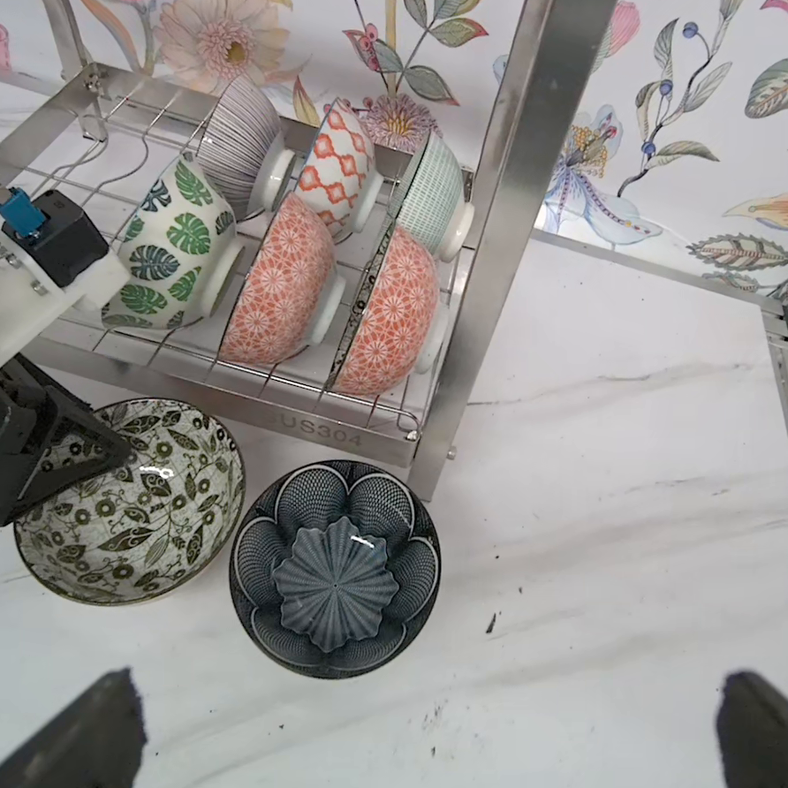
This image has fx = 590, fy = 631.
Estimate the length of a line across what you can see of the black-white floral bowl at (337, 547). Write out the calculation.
True size ≈ 11.4 cm
Edge pixels: (230, 569), (440, 569)
Apparent size = 440 - 230 = 210 px
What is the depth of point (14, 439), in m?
0.266
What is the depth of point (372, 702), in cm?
33.8
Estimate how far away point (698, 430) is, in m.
0.500
